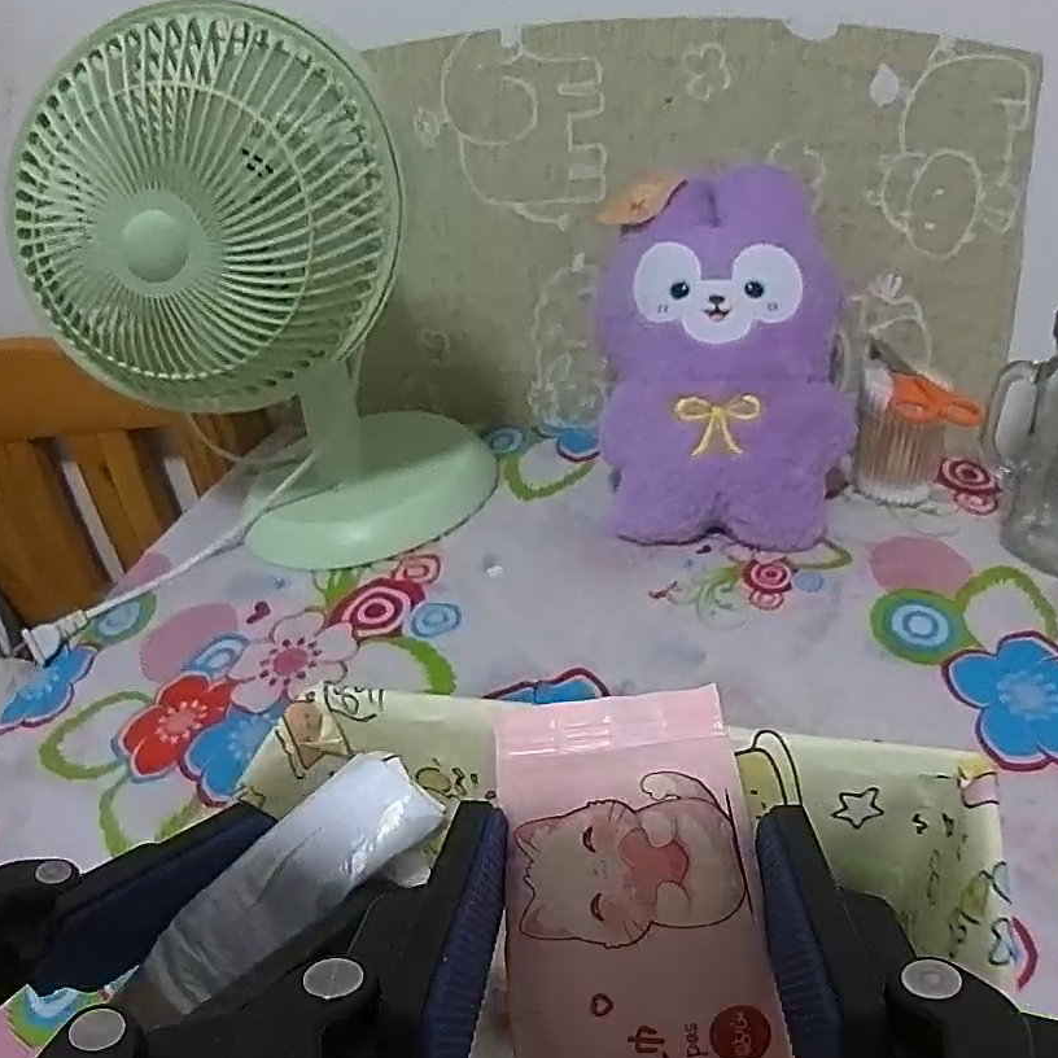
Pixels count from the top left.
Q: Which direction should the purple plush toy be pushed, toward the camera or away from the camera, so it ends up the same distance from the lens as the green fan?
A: toward the camera
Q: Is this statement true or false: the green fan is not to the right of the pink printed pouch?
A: true
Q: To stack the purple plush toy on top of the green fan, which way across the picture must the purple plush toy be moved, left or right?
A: left
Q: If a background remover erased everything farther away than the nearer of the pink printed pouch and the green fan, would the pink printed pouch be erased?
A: no
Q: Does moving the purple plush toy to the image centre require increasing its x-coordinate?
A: no
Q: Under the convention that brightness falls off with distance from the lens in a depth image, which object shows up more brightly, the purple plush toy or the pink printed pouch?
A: the pink printed pouch
